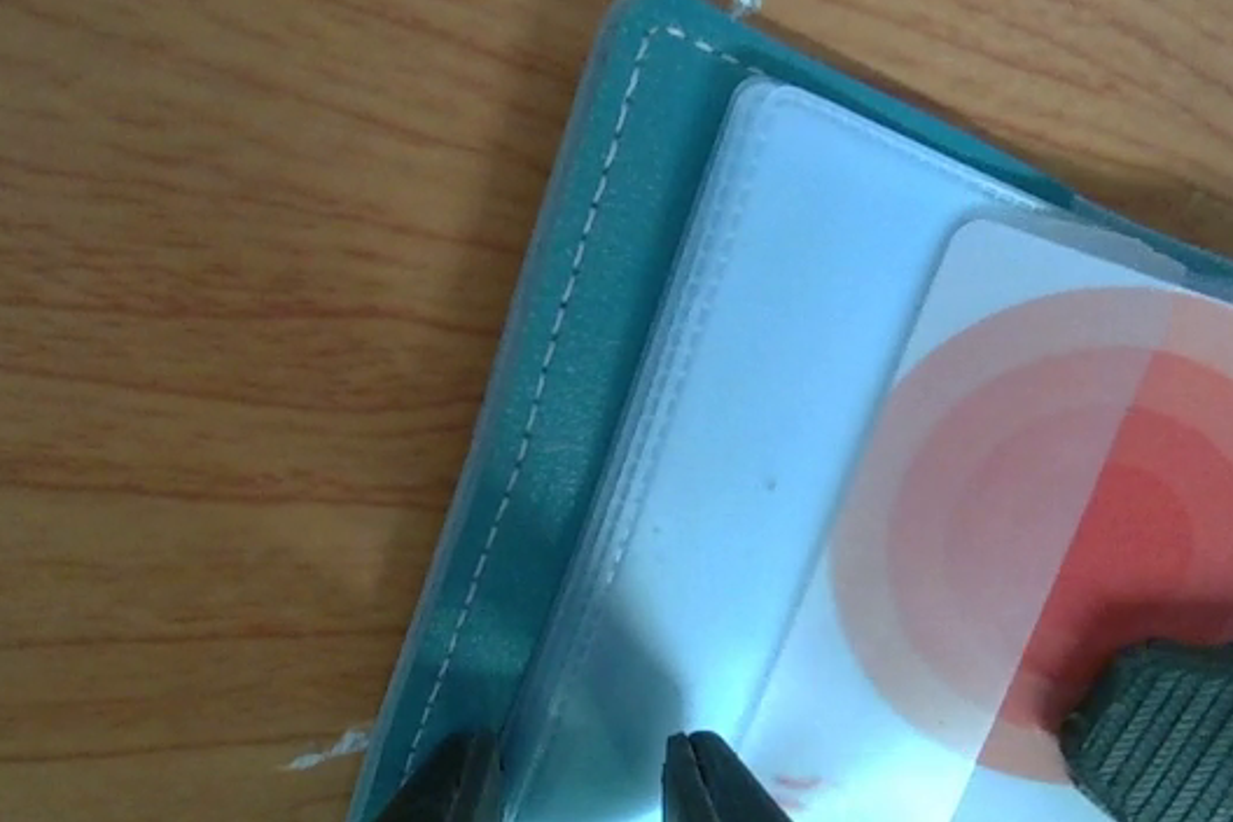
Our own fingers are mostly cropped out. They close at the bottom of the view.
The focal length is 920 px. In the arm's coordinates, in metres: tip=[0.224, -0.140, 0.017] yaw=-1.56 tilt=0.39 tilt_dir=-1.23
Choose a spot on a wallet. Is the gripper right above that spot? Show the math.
Wallet: at (612, 598)
Where the gripper would land: (578, 787)
Gap right in the image ≈ 0.003 m
Gap up in the image ≈ 0.021 m
Image right, in the arm's axes = (cos(yaw), sin(yaw)) = (cos(-1.56), sin(-1.56)) = (0.011, -1.000)
Image up, in the arm's axes = (-sin(yaw), cos(yaw)) = (1.000, 0.011)
Move = gap right × image right + gap up × image up = 0.003 × (0.011, -1.000) + 0.021 × (1.000, 0.011) = (0.021, -0.003) m
New position = tip + move = (0.224, -0.140) + (0.021, -0.003) = (0.245, -0.143) m
Distance to move = √(0.021² + (-0.003)²) = 0.021 m
Lined up (within 0.02 m)? 0.021 ≥ 0.02, so no
